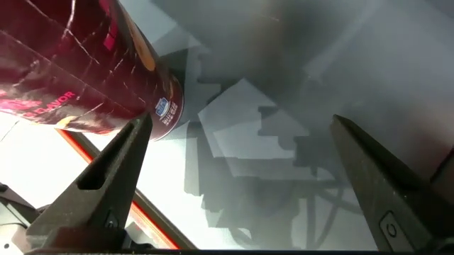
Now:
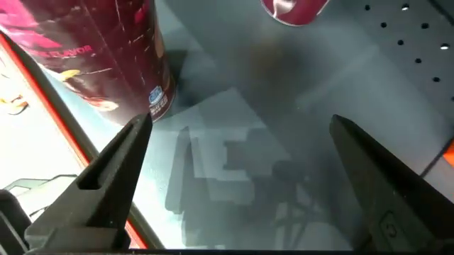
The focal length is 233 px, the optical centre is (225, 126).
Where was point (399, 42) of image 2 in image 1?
out of view
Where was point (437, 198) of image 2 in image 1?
on the gripper
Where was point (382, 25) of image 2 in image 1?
out of view
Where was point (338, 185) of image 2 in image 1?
hidden
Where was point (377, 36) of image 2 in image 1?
out of view
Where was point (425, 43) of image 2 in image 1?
out of view
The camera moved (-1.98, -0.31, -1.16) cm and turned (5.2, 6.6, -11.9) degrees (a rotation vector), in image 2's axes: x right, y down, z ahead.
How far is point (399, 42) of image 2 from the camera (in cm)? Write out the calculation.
Same point in image 1: out of view, so can't triangulate
Depth by eye ≈ 24.6 cm
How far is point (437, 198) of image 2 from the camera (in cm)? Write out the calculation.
Same point in image 1: it moves with the camera, so can't triangulate
Depth by eye ≈ 7.2 cm
